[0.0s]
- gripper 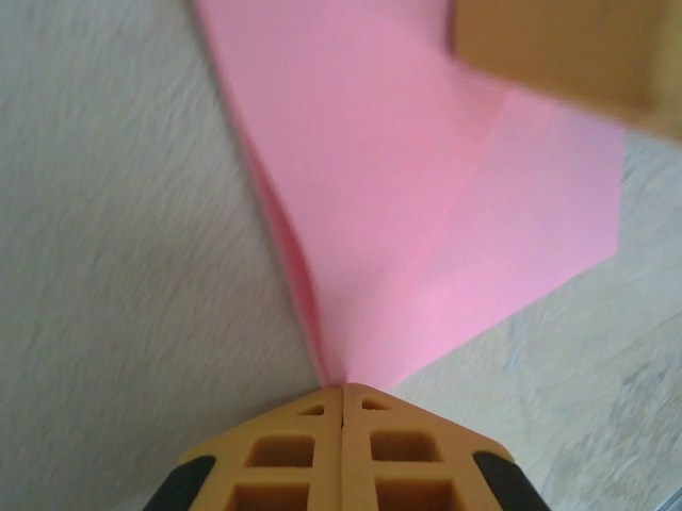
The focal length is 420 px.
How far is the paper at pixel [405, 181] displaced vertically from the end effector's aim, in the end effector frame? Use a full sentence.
Seen from the wrist camera, the paper at pixel [405, 181] sits off the gripper axis vertically, at 0.048 metres up.
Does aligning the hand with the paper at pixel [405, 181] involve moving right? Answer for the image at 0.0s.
yes
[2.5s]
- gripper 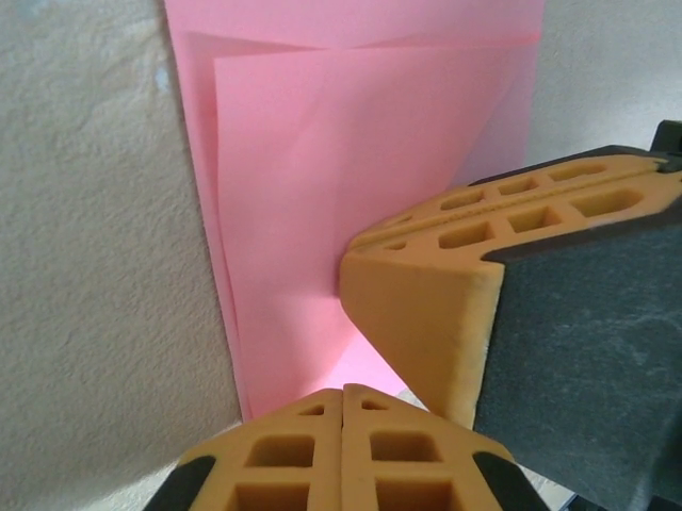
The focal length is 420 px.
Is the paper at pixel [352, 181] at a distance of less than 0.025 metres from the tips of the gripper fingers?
no
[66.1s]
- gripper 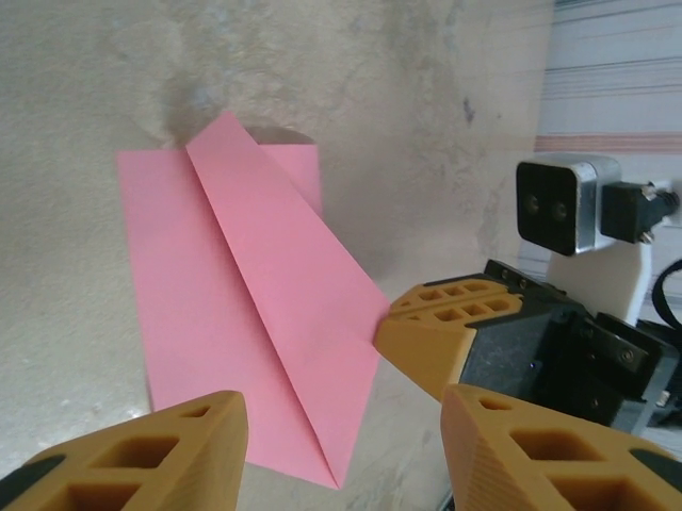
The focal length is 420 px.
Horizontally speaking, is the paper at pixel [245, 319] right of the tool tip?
no
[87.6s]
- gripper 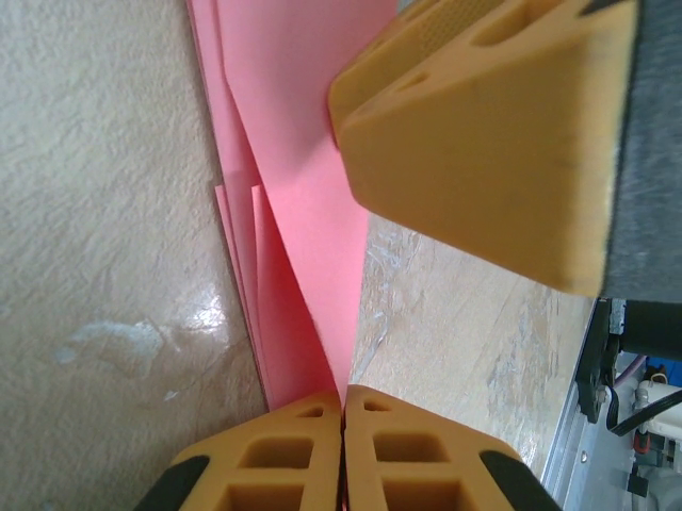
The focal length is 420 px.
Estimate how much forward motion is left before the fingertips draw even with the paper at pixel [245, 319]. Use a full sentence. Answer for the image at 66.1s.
The forward distance from the fingertips along the gripper's pointing direction to the paper at pixel [245, 319] is 0.079 metres.
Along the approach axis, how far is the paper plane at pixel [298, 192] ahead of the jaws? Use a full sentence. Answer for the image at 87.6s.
The approach-axis offset between the TCP and the paper plane at pixel [298, 192] is 0.013 metres.
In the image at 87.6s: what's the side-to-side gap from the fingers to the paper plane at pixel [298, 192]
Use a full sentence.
The lateral shift required before the jaws line up with the paper plane at pixel [298, 192] is 0.009 metres left.
